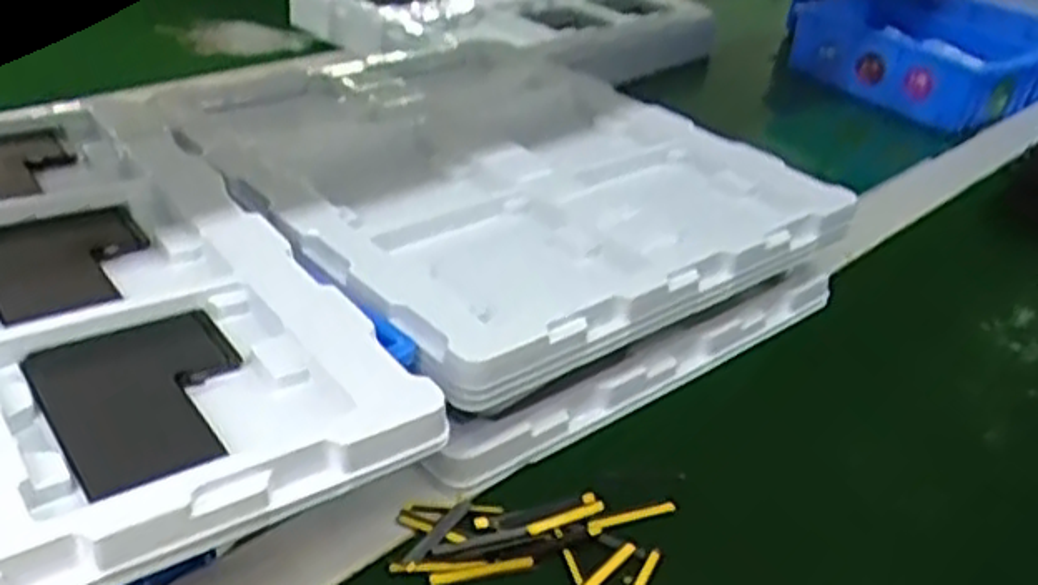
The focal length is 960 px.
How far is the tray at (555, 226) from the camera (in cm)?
56.9
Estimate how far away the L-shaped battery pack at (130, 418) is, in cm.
32.3
